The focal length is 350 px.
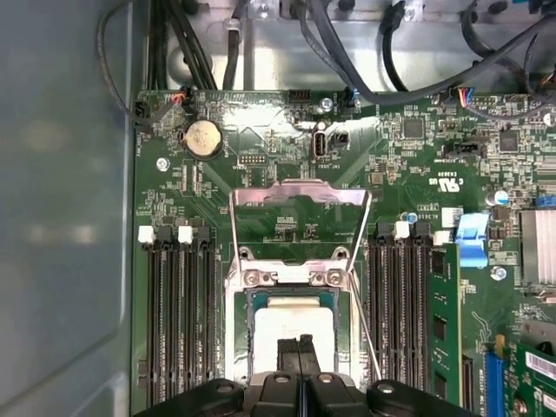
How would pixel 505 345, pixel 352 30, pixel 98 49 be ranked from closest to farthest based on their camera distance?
pixel 98 49, pixel 505 345, pixel 352 30

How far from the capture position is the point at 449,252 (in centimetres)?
17.3

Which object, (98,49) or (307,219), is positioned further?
(307,219)

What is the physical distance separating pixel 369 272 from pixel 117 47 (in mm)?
182

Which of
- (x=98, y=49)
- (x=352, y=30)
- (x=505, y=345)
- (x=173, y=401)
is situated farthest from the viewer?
(x=352, y=30)

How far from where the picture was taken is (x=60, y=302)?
131 mm

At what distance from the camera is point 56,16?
12.8cm

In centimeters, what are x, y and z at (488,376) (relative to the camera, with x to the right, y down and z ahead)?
(12.1, 9.4, 19.4)

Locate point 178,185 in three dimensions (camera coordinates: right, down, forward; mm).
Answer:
(-56, -15, 197)

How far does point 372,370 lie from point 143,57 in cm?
22.9

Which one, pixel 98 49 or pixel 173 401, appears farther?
pixel 98 49

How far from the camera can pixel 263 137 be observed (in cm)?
20.0

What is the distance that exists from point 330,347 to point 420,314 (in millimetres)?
54

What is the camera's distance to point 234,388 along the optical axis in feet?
0.33

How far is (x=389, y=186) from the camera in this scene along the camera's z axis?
20.1 cm

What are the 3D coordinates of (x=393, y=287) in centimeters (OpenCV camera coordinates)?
(6.6, 4.2, 19.4)

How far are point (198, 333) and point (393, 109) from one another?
0.17 meters

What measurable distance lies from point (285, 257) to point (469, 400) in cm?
13.1

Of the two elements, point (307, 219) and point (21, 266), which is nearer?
point (21, 266)

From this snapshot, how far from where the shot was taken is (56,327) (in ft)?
0.42

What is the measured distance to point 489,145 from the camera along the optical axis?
0.668 ft

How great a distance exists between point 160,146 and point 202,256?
0.07m

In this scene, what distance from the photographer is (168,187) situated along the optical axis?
197mm
